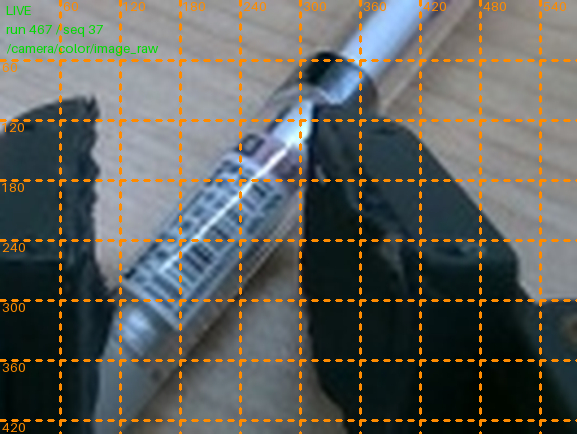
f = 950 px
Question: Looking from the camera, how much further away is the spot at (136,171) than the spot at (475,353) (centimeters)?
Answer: 4.6

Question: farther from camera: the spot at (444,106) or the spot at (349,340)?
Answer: spot at (444,106)

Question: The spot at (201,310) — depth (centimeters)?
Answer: 9.7

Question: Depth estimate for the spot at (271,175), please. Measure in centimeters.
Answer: 9.8

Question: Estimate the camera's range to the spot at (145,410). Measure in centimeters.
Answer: 10.5

